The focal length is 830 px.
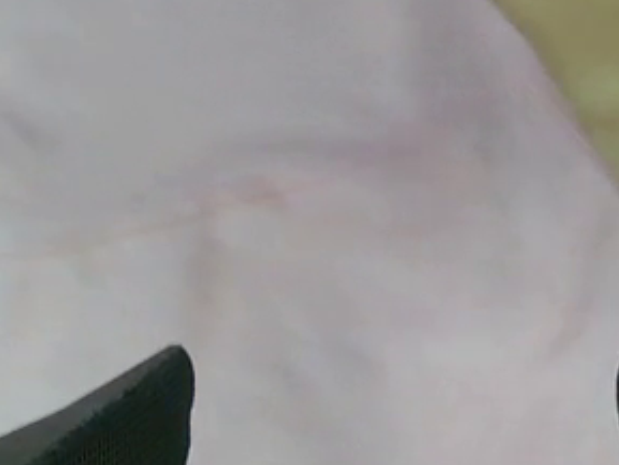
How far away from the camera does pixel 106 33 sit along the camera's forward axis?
0.863ft

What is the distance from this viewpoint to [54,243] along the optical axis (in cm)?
27.4

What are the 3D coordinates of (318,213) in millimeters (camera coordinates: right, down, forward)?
(3, -6, 263)

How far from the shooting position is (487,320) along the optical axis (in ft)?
0.859

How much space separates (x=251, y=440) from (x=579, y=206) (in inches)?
5.14

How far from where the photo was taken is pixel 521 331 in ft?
0.857

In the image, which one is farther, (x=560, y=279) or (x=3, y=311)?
(x=3, y=311)

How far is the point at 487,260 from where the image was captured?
25.9 cm

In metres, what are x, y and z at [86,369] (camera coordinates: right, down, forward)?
(-0.071, 0.045, 0.278)

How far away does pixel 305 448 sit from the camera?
0.274 metres

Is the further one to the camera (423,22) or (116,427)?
(423,22)

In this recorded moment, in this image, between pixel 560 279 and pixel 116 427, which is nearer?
pixel 116 427

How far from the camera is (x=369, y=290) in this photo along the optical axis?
265 mm

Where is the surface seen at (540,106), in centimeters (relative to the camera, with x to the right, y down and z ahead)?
(7.2, -3.9, 25.1)

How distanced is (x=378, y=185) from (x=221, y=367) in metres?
0.078

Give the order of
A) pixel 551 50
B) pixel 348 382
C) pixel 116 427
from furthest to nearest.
pixel 348 382, pixel 551 50, pixel 116 427

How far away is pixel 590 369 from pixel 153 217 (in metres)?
0.148

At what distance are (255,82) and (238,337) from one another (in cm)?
8.1

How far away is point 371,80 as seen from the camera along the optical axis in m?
0.256

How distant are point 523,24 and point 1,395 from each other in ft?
0.673

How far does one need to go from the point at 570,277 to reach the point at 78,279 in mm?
157

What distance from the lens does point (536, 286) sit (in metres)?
0.259

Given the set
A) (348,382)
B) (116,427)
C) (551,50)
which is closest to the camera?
(116,427)
